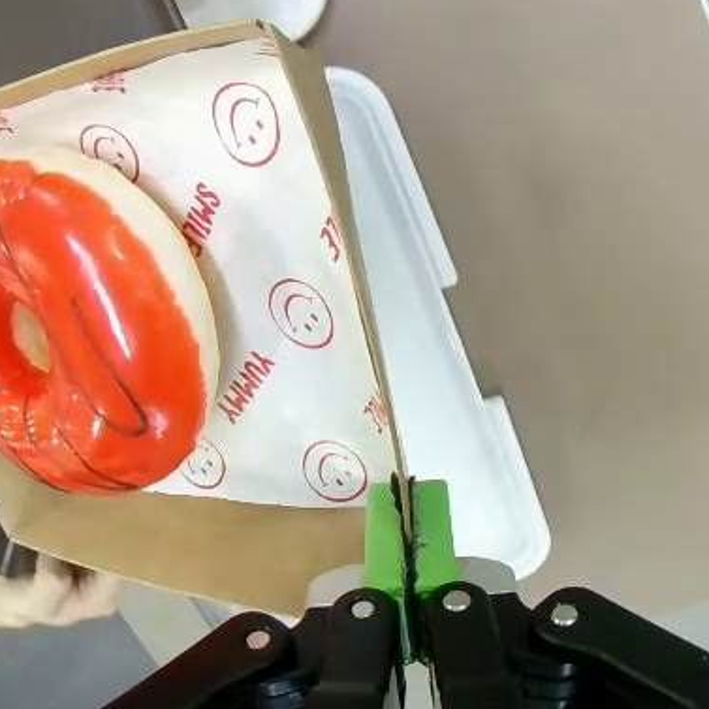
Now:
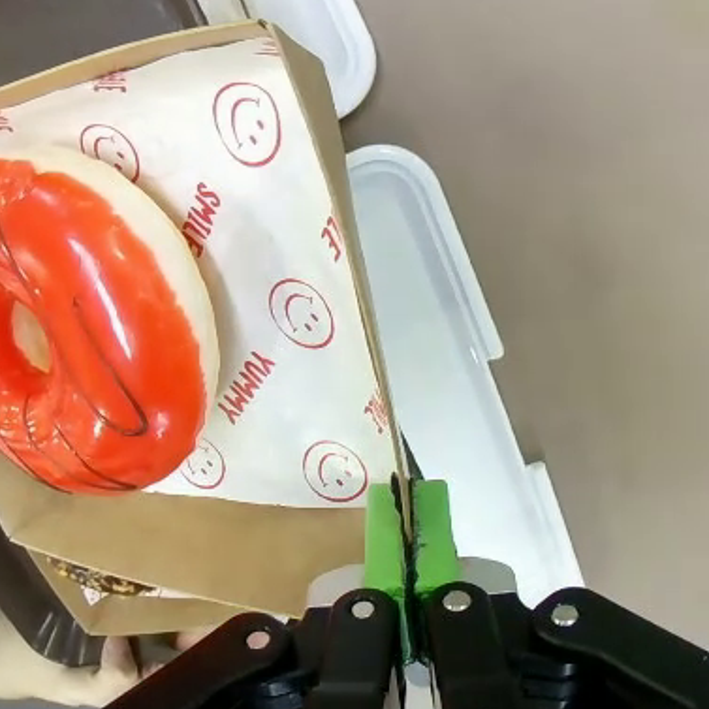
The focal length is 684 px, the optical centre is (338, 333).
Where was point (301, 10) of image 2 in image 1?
out of view
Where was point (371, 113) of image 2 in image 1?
[323, 37]
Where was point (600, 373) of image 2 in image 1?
[560, 305]
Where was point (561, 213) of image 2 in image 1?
[515, 140]
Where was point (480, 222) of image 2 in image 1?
[433, 148]
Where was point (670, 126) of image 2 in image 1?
[626, 54]
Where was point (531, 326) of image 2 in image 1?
[487, 254]
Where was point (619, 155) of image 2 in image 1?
[574, 82]
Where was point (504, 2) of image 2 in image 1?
out of view
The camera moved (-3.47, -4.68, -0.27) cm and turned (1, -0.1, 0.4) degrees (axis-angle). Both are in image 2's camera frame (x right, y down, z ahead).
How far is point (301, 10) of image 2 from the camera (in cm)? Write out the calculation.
Same point in image 1: out of view, so can't triangulate
Depth by eye ≈ 42.2 cm
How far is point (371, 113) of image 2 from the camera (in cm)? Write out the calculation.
Same point in image 1: (323, 37)
Lens distortion: too large to triangulate
Depth by eye ≈ 47.3 cm
